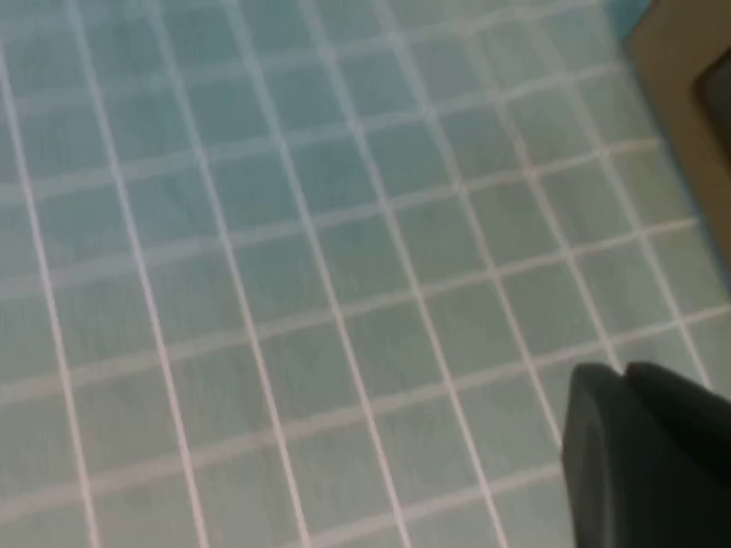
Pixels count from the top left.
> Is the camera more than 14 centimetres away from the surface at x=190, y=300?
yes
> Can you tell me which is farther away, the surface at x=232, y=26 or the surface at x=618, y=426?
surface at x=232, y=26
> Which sits closer to the camera, the surface at x=214, y=506 or the surface at x=298, y=131, in this frame?
surface at x=214, y=506
> dist the surface at x=298, y=131 to the surface at x=618, y=426 in centimetres? Leave out the unit.
28.3
